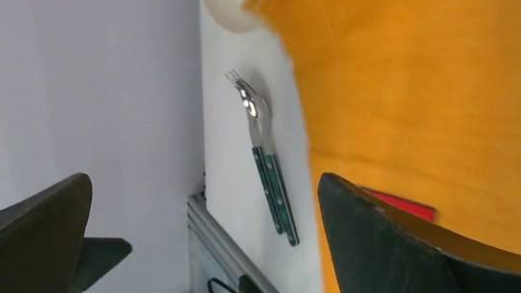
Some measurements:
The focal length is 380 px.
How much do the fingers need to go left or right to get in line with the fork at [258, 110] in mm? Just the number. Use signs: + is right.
57
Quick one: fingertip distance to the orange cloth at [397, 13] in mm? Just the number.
214
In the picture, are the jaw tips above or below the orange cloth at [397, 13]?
below
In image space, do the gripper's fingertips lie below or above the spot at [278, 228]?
above
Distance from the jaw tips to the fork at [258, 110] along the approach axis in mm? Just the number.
225
